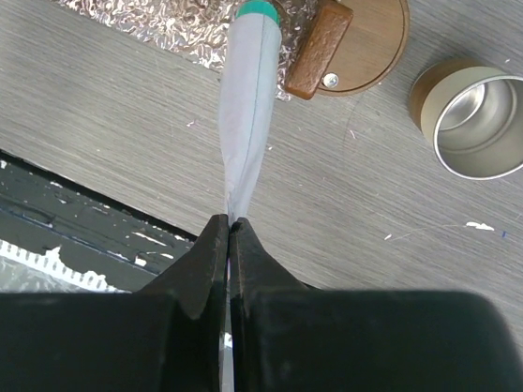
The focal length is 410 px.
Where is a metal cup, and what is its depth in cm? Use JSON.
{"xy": [481, 110], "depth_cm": 35.0}
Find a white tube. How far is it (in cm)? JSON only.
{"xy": [252, 36], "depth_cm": 20.2}
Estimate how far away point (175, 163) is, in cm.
40.6
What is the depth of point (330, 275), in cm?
45.5
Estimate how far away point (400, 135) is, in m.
0.37
